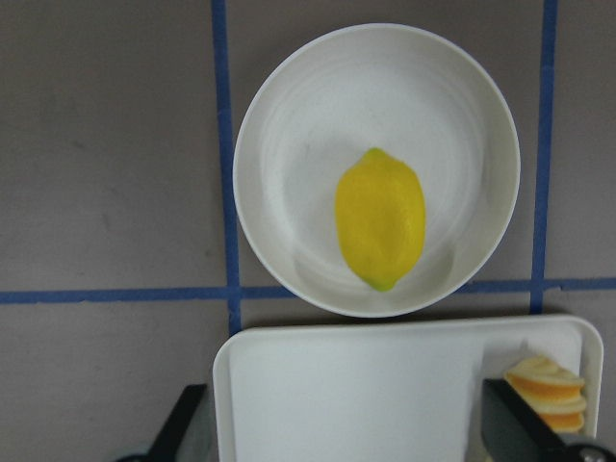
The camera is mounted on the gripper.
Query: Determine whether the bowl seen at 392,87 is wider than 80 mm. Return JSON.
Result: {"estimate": true}
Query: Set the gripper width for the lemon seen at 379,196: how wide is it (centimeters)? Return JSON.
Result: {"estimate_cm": 5.7}
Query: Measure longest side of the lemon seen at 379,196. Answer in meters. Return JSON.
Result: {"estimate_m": 0.095}
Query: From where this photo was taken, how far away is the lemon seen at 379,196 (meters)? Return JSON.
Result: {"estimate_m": 0.275}
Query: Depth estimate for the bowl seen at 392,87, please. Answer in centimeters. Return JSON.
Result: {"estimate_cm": 31.6}
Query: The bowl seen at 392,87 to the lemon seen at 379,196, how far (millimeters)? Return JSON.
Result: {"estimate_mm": 91}
